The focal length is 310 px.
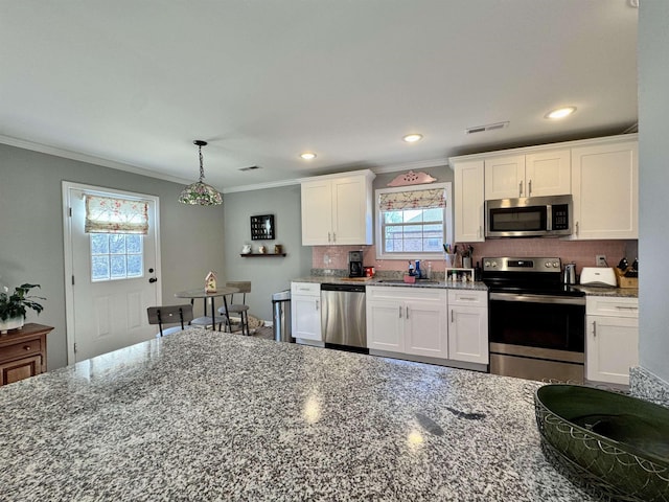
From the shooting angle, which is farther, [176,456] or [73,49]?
[73,49]

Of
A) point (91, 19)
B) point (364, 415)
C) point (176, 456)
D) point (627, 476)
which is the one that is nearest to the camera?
point (627, 476)

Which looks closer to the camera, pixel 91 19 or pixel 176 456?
pixel 176 456

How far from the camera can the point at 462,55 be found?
65.0 inches

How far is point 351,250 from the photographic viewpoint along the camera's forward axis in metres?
4.20

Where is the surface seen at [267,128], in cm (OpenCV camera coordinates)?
(-57, -104, 259)

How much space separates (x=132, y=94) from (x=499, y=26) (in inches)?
85.8

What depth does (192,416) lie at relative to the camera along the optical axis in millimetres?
797

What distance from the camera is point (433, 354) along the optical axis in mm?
3154

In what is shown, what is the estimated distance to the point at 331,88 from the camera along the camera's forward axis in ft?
6.46

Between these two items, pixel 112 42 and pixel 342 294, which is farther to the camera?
pixel 342 294

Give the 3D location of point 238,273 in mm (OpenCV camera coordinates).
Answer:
(-1618, 380, 5168)

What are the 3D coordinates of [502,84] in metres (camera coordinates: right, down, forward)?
(1.06, -1.06, 1.94)

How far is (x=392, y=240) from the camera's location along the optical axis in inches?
157

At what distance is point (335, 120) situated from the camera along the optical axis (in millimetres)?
2469

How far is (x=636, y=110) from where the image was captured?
234 cm

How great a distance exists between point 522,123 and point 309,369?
8.79 feet

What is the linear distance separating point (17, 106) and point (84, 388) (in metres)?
2.36

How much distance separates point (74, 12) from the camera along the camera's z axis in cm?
133

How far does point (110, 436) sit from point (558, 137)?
376 cm

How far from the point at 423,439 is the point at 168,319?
8.97 feet

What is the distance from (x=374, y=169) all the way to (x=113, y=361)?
3451 mm

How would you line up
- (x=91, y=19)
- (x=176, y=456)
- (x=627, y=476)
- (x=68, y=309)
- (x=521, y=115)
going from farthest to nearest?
(x=68, y=309)
(x=521, y=115)
(x=91, y=19)
(x=176, y=456)
(x=627, y=476)
